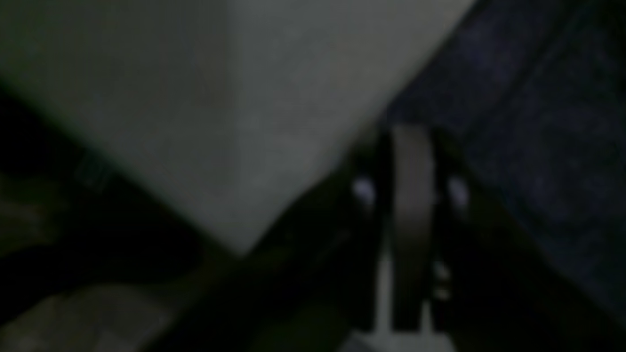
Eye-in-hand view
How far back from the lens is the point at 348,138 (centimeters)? About 14.7 cm.
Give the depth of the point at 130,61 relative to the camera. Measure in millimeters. About 161 mm.
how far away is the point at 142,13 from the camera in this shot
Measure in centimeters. About 15.8 cm.
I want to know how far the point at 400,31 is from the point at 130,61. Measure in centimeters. About 8.4 cm.
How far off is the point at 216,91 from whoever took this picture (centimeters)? About 15.5 cm.
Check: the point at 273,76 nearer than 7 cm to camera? No.
